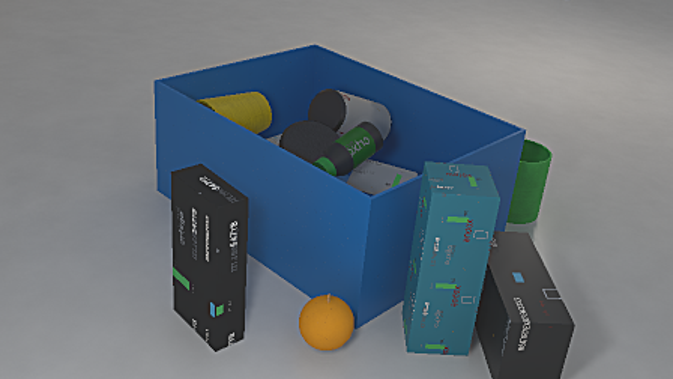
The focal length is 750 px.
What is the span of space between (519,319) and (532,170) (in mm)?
348

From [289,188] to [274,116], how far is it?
0.35m

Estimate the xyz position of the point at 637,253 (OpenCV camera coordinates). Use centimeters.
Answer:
(42.4, 9.0, 104.4)

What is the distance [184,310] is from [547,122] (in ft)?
2.87

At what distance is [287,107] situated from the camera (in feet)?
3.97

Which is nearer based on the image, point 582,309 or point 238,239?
point 238,239

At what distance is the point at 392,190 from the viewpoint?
0.79 meters

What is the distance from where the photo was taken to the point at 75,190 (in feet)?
3.52

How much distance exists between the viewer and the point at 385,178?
1.01 meters

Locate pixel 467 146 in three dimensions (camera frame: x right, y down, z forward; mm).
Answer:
(184, -60, 1036)

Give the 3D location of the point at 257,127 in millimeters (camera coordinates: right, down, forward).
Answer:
(-109, -87, 1039)

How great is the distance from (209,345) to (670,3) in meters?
2.18

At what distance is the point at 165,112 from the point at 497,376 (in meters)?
0.55

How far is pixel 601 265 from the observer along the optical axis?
101.0 centimetres

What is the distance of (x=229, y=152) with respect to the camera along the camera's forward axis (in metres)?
0.93

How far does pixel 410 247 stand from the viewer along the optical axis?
86.9 cm

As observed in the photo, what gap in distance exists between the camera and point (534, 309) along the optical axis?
2.516 feet

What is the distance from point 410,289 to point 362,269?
5.9 centimetres

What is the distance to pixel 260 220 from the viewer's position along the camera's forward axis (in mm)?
925
